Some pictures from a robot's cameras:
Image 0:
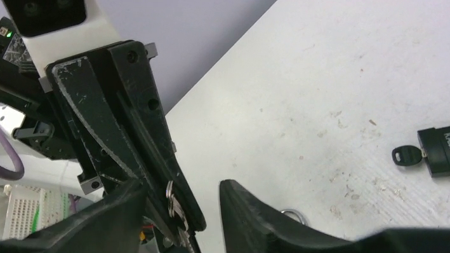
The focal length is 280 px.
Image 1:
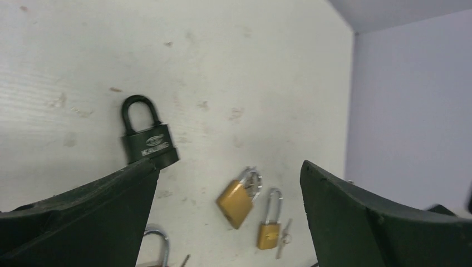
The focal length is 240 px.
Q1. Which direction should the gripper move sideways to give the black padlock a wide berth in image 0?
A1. Left.

